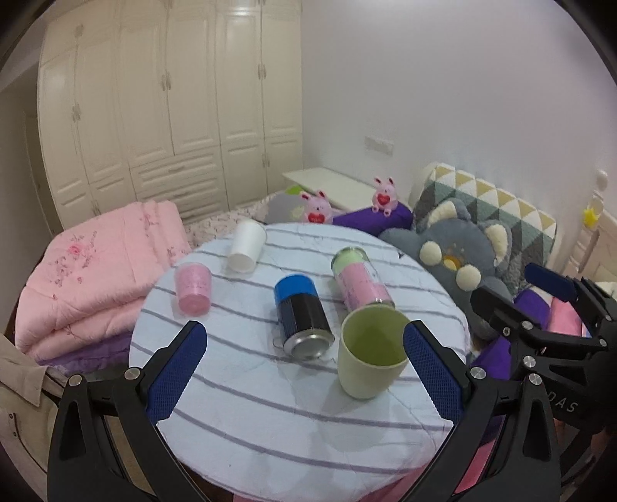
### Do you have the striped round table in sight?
yes

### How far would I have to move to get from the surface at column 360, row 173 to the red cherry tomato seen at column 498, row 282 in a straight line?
I don't see the red cherry tomato anywhere in the frame.

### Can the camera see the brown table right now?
no

